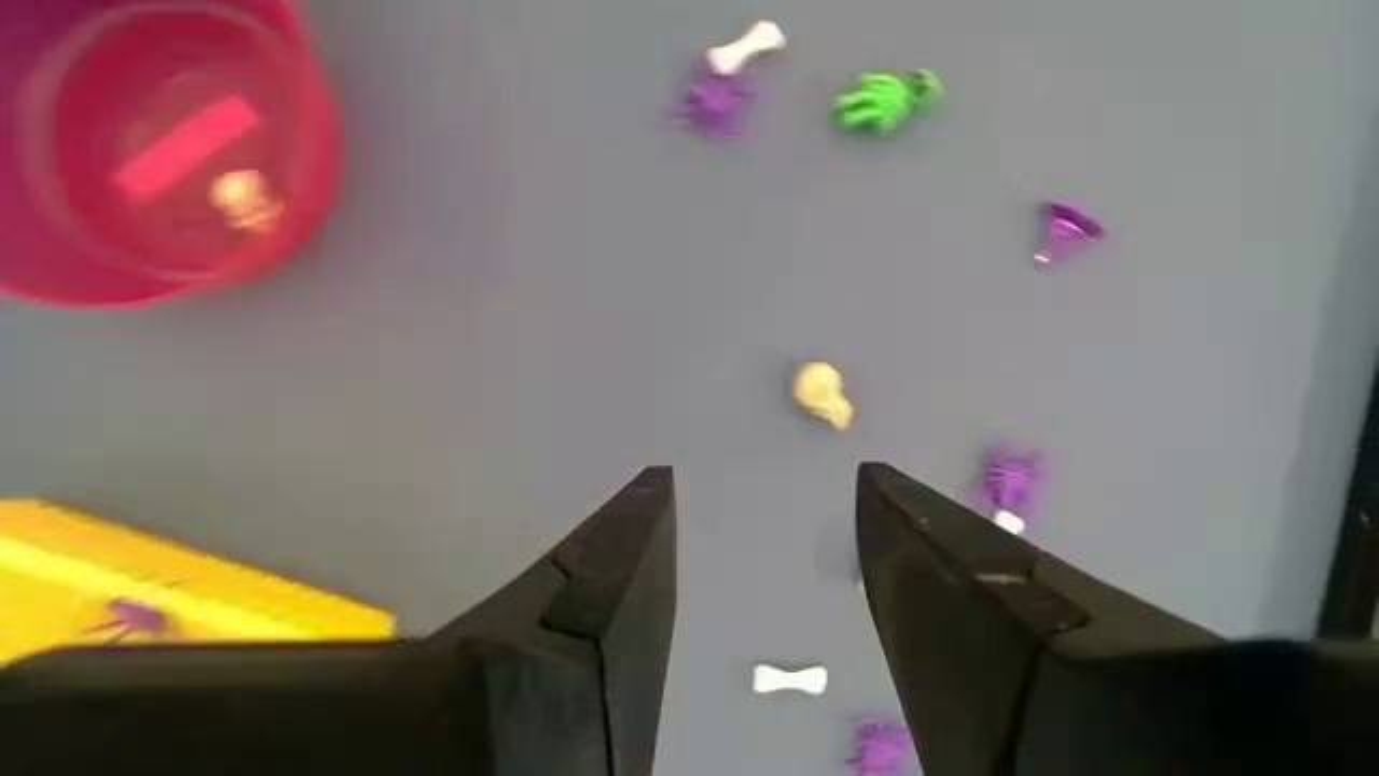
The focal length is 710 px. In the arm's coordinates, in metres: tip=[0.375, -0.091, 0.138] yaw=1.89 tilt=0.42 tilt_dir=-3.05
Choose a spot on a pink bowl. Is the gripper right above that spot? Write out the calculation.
Pink bowl: at (151, 139)
Spot straight below the gripper: (676, 460)
Offset right in the image ~ -0.174 m
Offset up in the image ~ 0.107 m
Image right, in the arm's axes = (cos(yaw), sin(yaw)) = (cos(1.89), sin(1.89)) = (-0.314, 0.949)
Image up, in the arm's axes = (-sin(yaw), cos(yaw)) = (-0.949, -0.314)
Move = offset right * image right + offset up * image up = -0.174 * (-0.314, 0.949) + 0.107 * (-0.949, -0.314) = (-0.047, -0.199) m
New position = tip + move = (0.375, -0.091) + (-0.047, -0.199) = (0.328, -0.290) m
Distance to move = sqrt((-0.047)**2 + (-0.199)**2) = 0.204 m
Lined up (within 0.02 m)? 0.204 >= 0.02, so no
